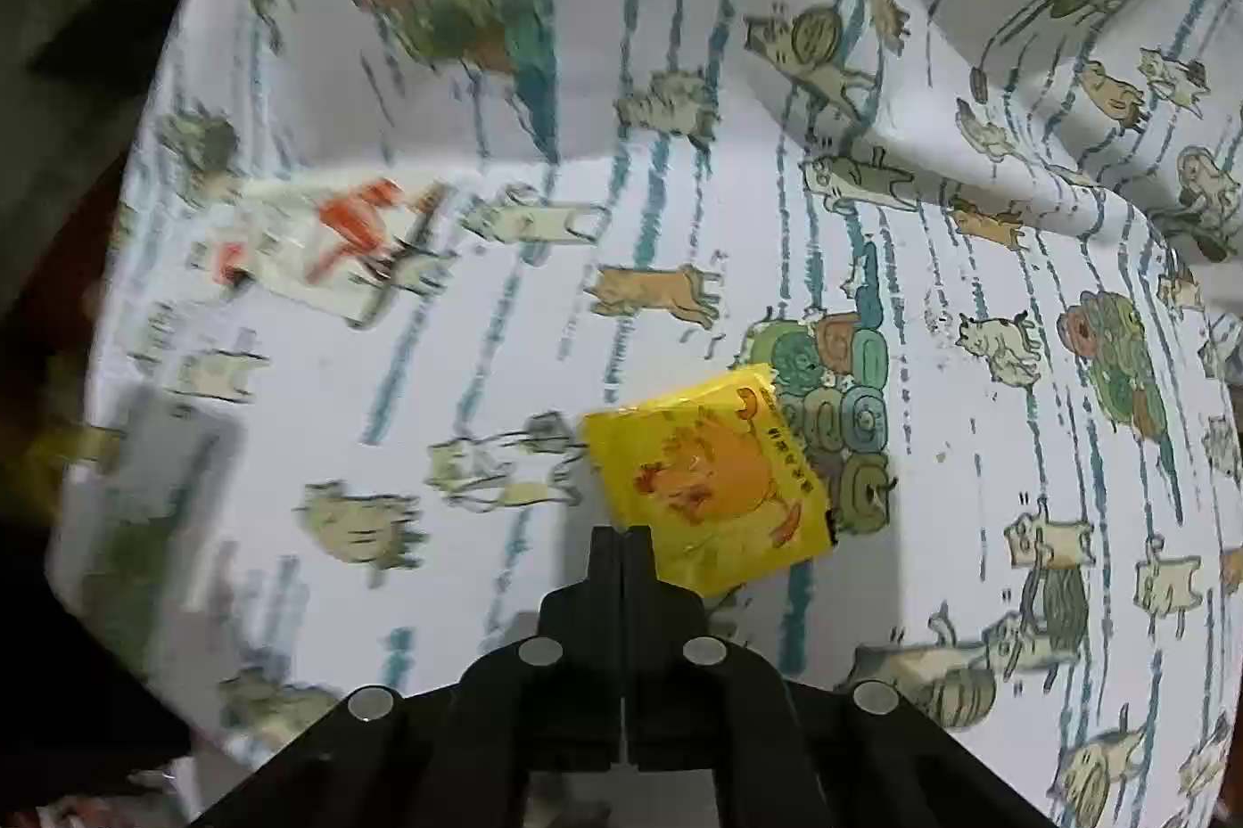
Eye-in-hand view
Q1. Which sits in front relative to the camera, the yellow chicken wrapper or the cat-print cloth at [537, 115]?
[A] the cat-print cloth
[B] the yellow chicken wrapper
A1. B

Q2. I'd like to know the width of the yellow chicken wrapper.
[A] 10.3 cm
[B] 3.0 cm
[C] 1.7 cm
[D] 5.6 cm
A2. D

